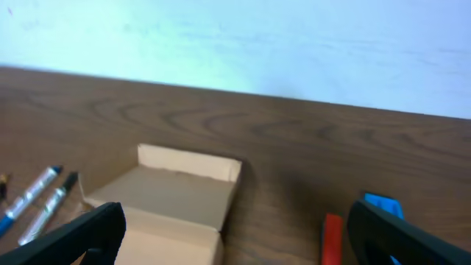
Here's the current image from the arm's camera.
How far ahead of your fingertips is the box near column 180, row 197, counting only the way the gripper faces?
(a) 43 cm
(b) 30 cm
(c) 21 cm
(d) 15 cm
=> (c)
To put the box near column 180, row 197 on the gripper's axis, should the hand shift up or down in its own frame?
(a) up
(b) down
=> (b)
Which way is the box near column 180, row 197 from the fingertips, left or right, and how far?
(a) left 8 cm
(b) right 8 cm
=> (a)
